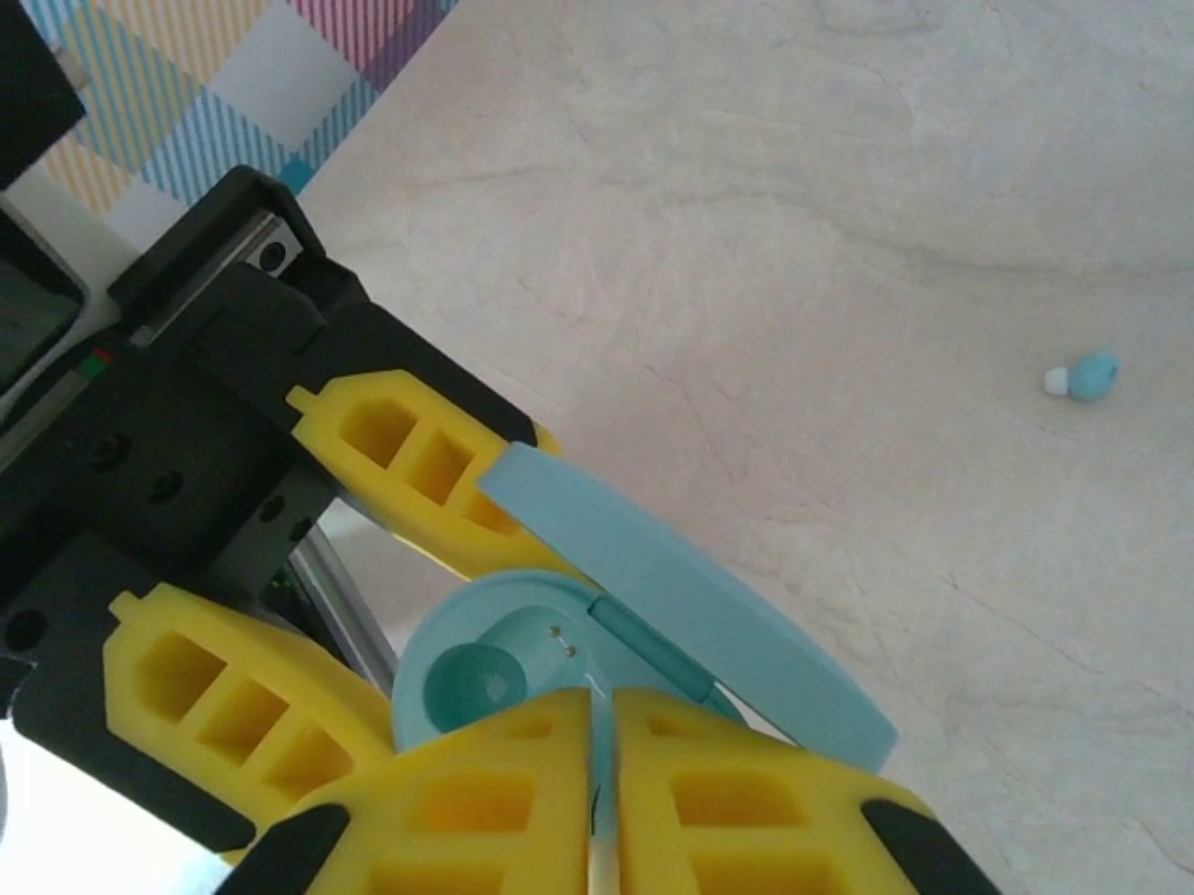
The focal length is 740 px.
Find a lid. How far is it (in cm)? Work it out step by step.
Pixel: (661, 582)
Edges: (493, 464), (890, 748)
Span in pixels = √((890 - 493)² + (748 - 464)²) = 488 px
Physical span ≈ 5.3 cm
Distance from the camera = focal length · physical span / span in pixels = 740 · 5.3 / 488 = 8.0 cm
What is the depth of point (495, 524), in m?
0.119
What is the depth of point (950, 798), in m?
0.306
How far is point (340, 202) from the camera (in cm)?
56.3
